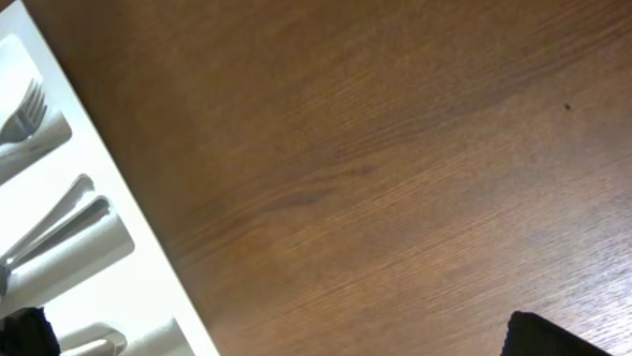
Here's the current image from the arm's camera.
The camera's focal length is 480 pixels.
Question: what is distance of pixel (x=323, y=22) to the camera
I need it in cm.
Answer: 37.3 cm

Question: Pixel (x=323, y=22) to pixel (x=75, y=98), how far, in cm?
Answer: 20.2 cm

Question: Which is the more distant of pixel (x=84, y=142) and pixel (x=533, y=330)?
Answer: pixel (x=84, y=142)

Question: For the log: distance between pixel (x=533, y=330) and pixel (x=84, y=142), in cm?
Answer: 34.8 cm

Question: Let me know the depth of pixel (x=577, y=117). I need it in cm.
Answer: 36.2 cm

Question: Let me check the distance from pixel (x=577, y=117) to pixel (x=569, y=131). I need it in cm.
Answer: 1.1 cm

